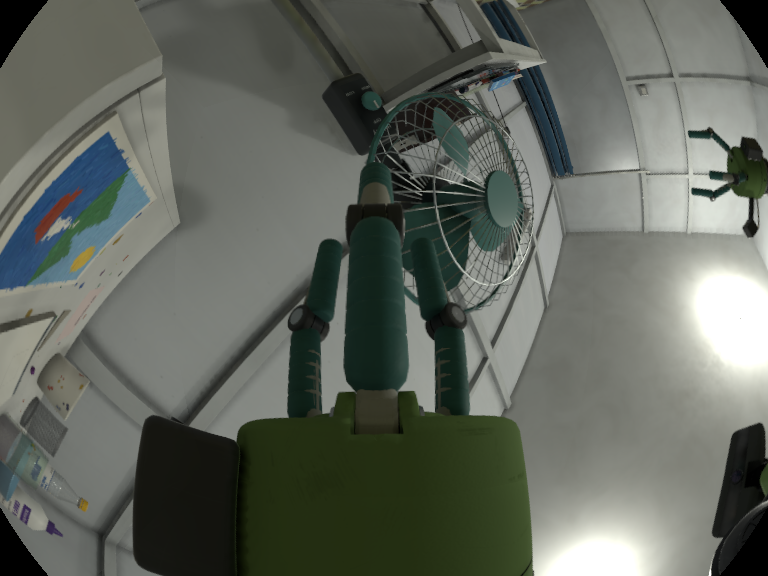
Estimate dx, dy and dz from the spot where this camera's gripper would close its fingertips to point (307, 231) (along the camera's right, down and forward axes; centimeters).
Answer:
(-20.3, -12.8, 55.8)

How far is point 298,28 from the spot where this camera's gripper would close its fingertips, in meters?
0.43

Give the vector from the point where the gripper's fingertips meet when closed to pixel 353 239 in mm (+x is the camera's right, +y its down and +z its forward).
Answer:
(-4, 12, -63)

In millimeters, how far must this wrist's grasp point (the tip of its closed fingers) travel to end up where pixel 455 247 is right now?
225

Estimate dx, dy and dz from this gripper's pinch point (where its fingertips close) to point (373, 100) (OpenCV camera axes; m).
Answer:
(-0.011, -0.246, 0.188)

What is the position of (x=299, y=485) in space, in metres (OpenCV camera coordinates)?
(-0.014, 0.032, 0.034)

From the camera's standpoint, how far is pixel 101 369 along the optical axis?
0.32m

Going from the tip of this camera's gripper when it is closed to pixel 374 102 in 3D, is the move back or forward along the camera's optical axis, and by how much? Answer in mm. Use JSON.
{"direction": "forward", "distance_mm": 189}

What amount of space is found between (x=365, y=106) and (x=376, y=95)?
2.7 centimetres

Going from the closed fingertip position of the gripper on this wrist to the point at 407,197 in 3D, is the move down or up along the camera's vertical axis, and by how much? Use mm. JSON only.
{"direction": "up", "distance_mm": 110}

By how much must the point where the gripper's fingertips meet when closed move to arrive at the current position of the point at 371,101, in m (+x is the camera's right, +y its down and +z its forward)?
(-0.014, -0.243, 0.187)

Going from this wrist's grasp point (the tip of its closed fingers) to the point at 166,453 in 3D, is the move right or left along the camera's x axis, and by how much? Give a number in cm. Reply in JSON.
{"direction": "left", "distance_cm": 3.7}

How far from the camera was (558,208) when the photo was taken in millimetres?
2539

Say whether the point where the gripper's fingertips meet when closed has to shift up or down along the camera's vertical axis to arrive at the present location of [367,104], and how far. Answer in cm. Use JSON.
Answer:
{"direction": "up", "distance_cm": 23.5}

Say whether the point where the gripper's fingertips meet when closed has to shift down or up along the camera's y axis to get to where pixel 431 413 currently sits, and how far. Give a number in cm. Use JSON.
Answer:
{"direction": "down", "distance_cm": 5.7}

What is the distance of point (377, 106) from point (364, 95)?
25 mm

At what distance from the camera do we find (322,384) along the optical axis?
29.03 inches

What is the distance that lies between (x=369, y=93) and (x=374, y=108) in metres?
0.03

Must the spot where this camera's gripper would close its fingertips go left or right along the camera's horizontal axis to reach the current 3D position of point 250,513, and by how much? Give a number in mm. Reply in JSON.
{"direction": "left", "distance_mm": 21}

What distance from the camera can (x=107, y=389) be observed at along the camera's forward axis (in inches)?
12.72
